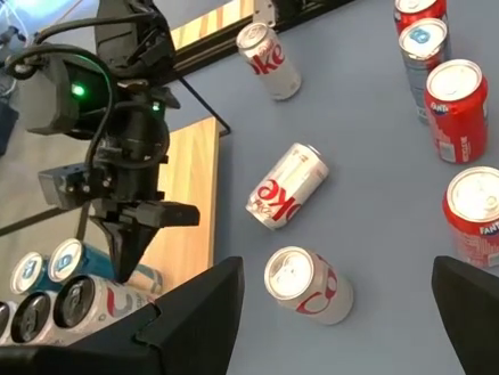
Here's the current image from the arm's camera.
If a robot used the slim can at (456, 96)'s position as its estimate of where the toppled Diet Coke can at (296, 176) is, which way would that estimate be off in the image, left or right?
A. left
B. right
B

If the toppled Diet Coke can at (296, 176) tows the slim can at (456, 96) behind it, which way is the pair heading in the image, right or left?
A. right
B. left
B

